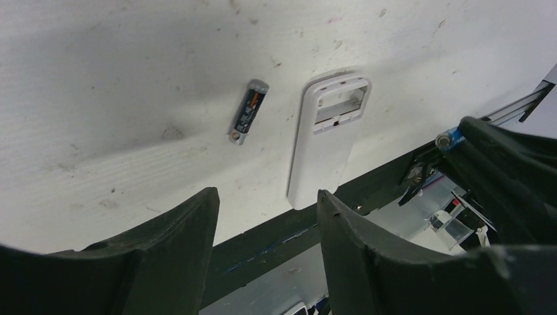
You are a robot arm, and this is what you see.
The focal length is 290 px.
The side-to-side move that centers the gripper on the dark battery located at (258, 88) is 0.6cm to the left.
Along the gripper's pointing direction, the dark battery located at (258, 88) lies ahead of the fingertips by 5.3cm.
